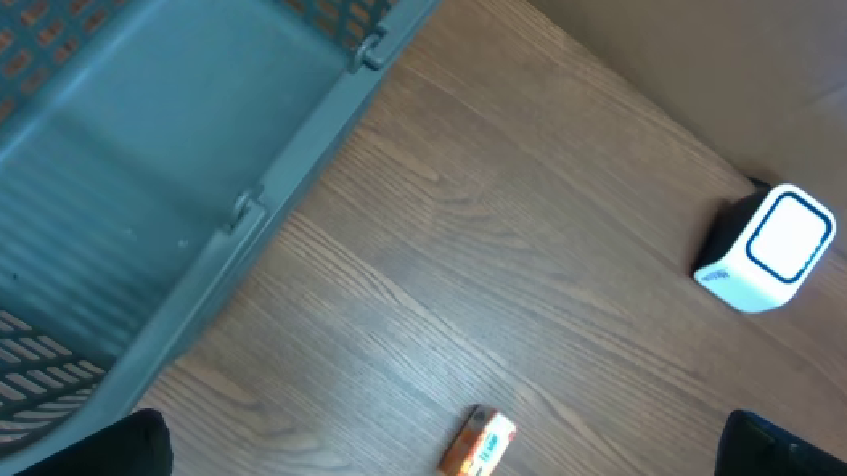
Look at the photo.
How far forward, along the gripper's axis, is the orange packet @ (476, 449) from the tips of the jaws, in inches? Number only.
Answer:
10.6
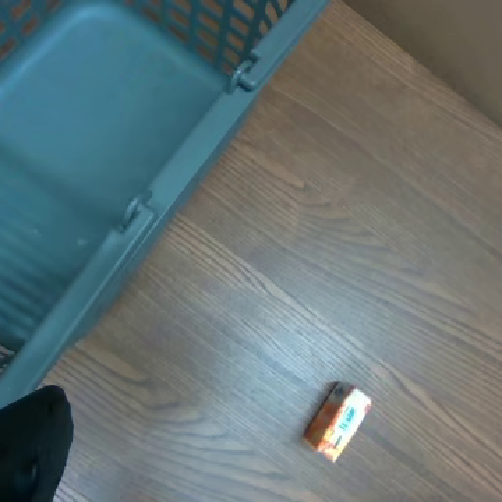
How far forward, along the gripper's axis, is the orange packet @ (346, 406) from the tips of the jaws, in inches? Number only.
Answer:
11.1
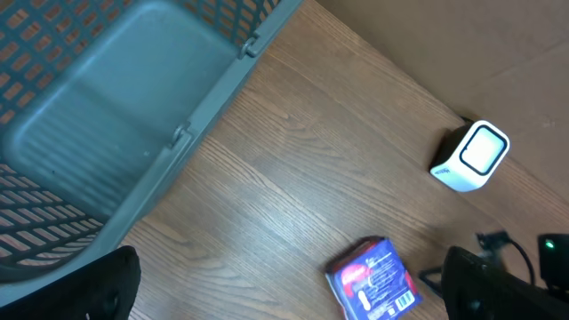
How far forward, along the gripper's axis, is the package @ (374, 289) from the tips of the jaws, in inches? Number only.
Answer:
10.3
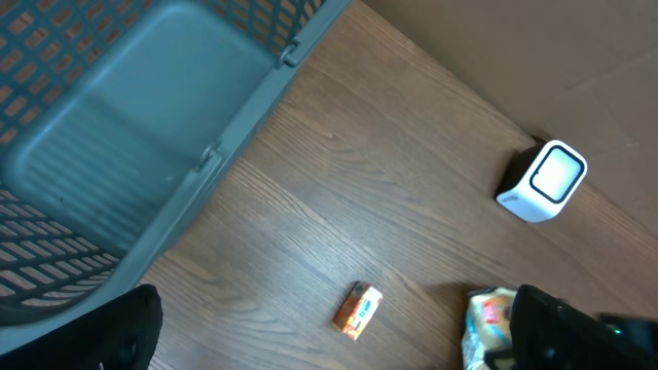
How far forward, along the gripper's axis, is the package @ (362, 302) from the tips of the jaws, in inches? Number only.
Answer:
10.9
